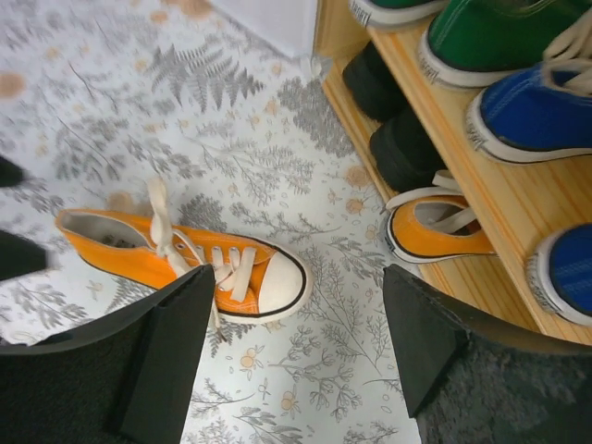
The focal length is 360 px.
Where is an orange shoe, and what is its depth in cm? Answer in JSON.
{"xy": [264, 282], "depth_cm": 35.2}
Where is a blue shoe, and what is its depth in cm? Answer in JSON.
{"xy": [560, 265], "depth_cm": 22.7}
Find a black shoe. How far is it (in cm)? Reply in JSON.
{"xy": [376, 92], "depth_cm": 40.3}
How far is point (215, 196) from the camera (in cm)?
42.3
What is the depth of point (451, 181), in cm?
34.5
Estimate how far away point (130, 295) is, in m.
0.39
